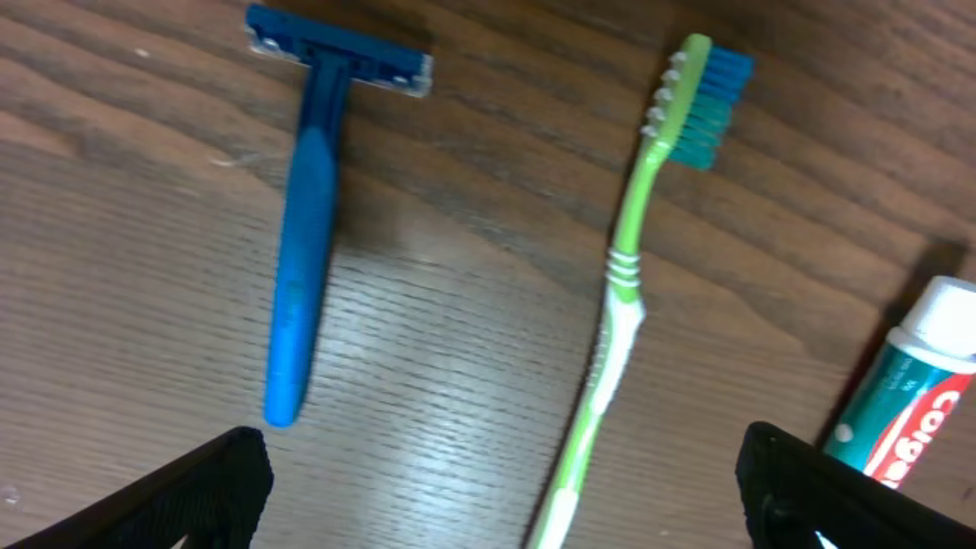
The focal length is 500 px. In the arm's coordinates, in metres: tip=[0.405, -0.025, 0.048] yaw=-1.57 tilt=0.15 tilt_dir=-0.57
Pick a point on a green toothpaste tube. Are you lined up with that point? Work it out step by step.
Green toothpaste tube: at (920, 375)
Spot straight below the gripper: (473, 323)
Offset right in the picture ≈ 0.131 m
Offset up in the picture ≈ -0.011 m
Picture right, in the arm's axes = (cos(yaw), sin(yaw)) = (cos(-1.57), sin(-1.57)) = (0.001, -1.000)
Picture up, in the arm's axes = (-sin(yaw), cos(yaw)) = (1.000, 0.001)
Move = offset right × picture right + offset up × picture up = 0.131 × (0.001, -1.000) + (-0.011) × (1.000, 0.001) = (-0.011, -0.131) m
New position = tip + move = (0.405, -0.025) + (-0.011, -0.131) = (0.394, -0.156) m
Length of the move = √((-0.011)² + (-0.131)²) = 0.131 m
Lined up (within 0.02 m)? 0.131 ≥ 0.02, so no
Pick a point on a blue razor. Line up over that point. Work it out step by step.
Blue razor: at (343, 55)
Spot straight below the gripper: (473, 323)
Offset right in the picture ≈ -0.030 m
Offset up in the picture ≈ 0.073 m
Picture right, in the arm's axes = (cos(yaw), sin(yaw)) = (cos(-1.57), sin(-1.57)) = (0.001, -1.000)
Picture up, in the arm's axes = (-sin(yaw), cos(yaw)) = (1.000, 0.001)
Move = offset right × picture right + offset up × picture up = -0.030 × (0.001, -1.000) + 0.073 × (1.000, 0.001) = (0.073, 0.030) m
New position = tip + move = (0.405, -0.025) + (0.073, 0.030) = (0.478, 0.005) m
Length of the move = √(0.073² + 0.030²) = 0.079 m
Lined up to begin with (within 0.02 m)? 0.079 ≥ 0.02, so no
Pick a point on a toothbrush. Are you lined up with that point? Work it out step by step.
Toothbrush: at (709, 70)
Spot straight below the gripper: (473, 323)
Offset right in the picture ≈ 0.057 m
Offset up in the picture ≈ 0.071 m
Picture right, in the arm's axes = (cos(yaw), sin(yaw)) = (cos(-1.57), sin(-1.57)) = (0.001, -1.000)
Picture up, in the arm's axes = (-sin(yaw), cos(yaw)) = (1.000, 0.001)
Move = offset right × picture right + offset up × picture up = 0.057 × (0.001, -1.000) + 0.071 × (1.000, 0.001) = (0.071, -0.057) m
New position = tip + move = (0.405, -0.025) + (0.071, -0.057) = (0.476, -0.082) m
Length of the move = √(0.071² + (-0.057)²) = 0.091 m
Lined up (within 0.02 m)? 0.091 ≥ 0.02, so no
